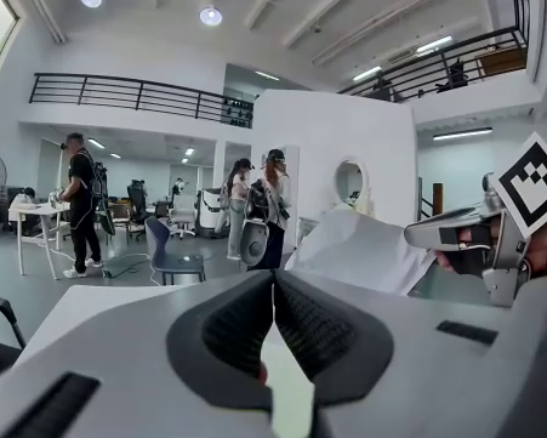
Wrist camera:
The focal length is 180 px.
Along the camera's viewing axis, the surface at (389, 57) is 4.70 metres out.
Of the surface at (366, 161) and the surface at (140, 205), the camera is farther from the surface at (140, 205).
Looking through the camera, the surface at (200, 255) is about 1.91 metres away.
